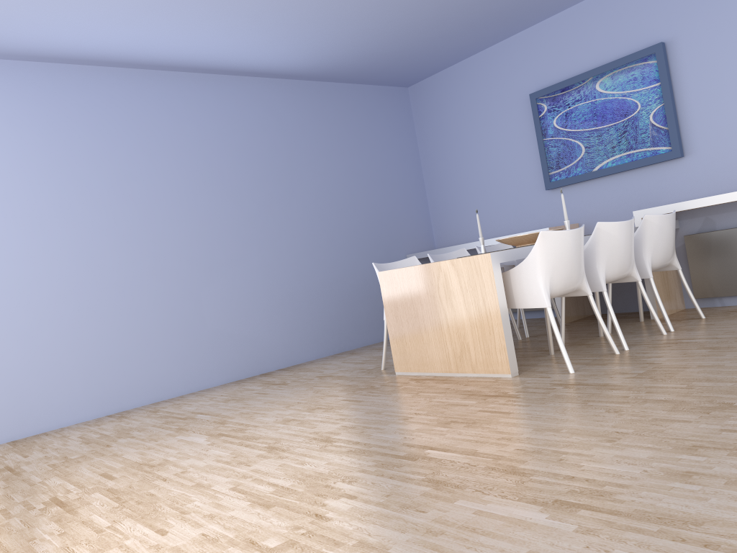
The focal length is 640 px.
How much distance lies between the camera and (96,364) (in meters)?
4.80

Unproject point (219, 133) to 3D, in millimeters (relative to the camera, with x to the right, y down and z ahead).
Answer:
(-1321, -1264, 5645)

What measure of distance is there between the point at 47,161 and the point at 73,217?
439mm

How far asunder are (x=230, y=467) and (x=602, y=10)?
4740 mm

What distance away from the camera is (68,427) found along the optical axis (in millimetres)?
4587

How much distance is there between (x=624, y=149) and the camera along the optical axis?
17.3ft

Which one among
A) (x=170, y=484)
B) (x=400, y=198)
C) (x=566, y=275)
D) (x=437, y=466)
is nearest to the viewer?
(x=437, y=466)

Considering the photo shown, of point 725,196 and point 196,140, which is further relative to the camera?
point 196,140

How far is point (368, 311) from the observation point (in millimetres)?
6494

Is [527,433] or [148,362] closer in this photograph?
[527,433]

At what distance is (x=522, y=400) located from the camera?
9.98 ft

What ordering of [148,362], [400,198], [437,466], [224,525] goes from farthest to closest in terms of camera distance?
[400,198] > [148,362] > [437,466] > [224,525]

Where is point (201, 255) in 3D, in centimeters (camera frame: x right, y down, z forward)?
(-142, -18, 542)

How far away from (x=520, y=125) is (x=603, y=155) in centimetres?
96

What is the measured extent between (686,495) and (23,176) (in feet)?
15.2

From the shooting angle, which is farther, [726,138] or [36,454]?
[726,138]

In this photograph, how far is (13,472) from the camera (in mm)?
3405

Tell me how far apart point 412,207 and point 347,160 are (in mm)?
959

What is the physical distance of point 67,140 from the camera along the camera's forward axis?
484 centimetres

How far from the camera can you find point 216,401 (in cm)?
459

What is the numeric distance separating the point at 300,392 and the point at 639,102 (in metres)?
3.52

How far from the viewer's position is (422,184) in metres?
7.16

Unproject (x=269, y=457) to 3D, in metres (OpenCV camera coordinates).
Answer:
(-0.44, 0.80, 2.81)
